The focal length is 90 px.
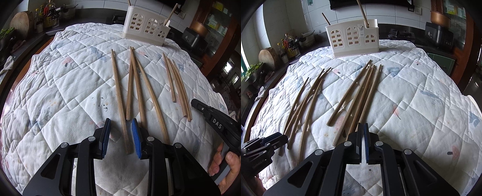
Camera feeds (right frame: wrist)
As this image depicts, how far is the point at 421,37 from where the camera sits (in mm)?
734

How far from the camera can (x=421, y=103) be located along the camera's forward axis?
156 mm

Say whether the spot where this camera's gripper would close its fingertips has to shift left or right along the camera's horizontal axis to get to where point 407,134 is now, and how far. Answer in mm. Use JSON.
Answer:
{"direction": "right", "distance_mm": 70}

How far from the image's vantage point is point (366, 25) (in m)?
0.238

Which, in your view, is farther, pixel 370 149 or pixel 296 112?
pixel 296 112

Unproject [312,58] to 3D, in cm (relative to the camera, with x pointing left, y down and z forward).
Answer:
(26.1, -24.0, 41.0)

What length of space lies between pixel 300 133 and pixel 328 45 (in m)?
0.740

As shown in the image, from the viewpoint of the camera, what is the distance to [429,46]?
0.513 m

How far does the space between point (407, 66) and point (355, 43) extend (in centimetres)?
20.4

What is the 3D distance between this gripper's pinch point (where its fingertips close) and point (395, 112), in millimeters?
66

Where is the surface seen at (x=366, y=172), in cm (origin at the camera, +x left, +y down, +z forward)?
(-0.6, 9.1, 9.7)

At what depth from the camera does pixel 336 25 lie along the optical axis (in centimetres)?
23.3

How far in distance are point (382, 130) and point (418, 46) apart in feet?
2.271

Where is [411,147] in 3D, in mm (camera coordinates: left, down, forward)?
(-72, 66, 109)

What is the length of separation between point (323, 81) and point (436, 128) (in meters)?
0.284

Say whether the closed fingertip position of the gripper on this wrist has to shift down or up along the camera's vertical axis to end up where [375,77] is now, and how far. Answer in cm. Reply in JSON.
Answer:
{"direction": "up", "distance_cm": 9.6}

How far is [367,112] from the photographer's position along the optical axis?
0.158 meters

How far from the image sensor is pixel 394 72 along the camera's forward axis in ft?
0.750

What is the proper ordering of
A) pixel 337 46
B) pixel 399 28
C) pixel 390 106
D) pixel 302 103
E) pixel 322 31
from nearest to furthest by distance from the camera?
pixel 390 106 < pixel 302 103 < pixel 337 46 < pixel 399 28 < pixel 322 31

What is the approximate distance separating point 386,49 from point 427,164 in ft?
1.370

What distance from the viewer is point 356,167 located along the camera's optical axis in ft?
0.336

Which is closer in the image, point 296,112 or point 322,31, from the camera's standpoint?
point 296,112

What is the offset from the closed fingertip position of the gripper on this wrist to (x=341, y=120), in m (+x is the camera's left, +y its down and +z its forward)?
(0.034, -0.006, 0.023)

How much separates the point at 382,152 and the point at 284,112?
253 mm

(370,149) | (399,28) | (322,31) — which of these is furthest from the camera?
(322,31)

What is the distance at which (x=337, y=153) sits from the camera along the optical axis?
0.063 m

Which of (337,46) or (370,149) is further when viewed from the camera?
(337,46)
